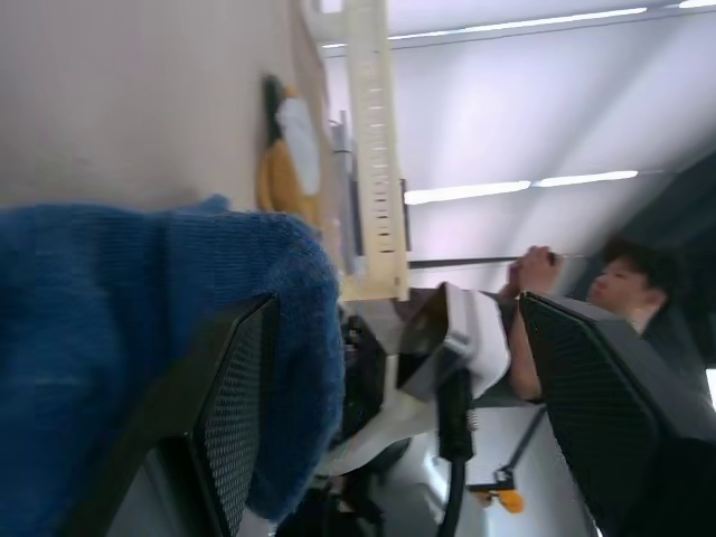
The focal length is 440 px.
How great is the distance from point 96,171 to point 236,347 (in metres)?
0.084

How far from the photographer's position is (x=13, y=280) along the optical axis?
0.082 meters

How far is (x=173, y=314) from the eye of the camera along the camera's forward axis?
112mm

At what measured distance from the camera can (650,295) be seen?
3.072ft

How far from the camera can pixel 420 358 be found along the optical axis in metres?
0.173

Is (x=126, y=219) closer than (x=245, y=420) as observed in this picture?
No

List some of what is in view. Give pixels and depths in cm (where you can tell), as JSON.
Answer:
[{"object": "blue sock", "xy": [134, 312]}, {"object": "person", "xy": [610, 285], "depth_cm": 95.4}, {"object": "basket", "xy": [376, 158], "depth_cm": 51.0}]

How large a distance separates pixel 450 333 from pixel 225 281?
91mm

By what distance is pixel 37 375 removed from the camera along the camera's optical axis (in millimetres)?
80

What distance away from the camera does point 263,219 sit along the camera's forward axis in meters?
0.112

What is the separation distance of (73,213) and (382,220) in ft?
1.425

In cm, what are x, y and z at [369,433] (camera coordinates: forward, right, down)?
(18.5, 0.4, 6.8)

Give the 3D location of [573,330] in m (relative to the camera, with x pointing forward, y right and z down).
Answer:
(0.080, 0.039, 0.011)

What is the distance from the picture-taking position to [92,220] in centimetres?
10.2

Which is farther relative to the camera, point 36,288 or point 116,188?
point 116,188

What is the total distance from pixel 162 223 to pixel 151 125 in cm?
6.6

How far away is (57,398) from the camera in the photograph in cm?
8.2

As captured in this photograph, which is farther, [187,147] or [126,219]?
[187,147]
